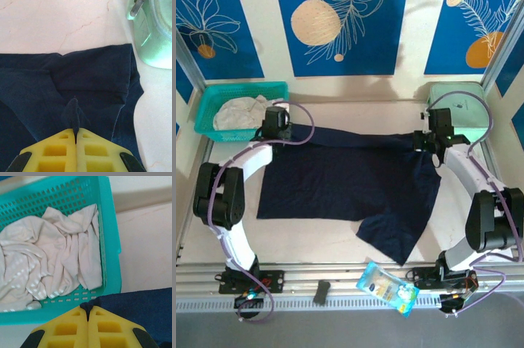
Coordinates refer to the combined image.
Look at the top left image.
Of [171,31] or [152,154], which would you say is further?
[152,154]

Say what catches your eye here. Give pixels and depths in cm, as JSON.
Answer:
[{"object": "mint-green case", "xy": [168, 34], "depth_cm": 18.6}]

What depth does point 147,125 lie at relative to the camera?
0.237m

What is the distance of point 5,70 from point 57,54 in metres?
0.099

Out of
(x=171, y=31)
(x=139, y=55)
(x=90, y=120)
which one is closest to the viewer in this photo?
(x=171, y=31)

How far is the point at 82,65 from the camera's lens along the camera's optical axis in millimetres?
258

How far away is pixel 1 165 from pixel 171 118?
284 millimetres

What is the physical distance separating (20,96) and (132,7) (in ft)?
0.751

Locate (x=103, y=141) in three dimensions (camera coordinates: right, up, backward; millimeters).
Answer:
(9, -29, -75)

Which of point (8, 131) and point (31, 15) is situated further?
point (31, 15)

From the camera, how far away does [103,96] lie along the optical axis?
0.791ft

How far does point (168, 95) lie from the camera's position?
9.85 inches

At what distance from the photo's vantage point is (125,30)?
0.286m

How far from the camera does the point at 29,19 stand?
29.8cm

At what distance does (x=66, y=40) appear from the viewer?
0.926 ft

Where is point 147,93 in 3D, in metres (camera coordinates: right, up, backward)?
(0.104, -0.013, -0.251)

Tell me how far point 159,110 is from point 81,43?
0.184m

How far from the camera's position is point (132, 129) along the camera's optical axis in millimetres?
231
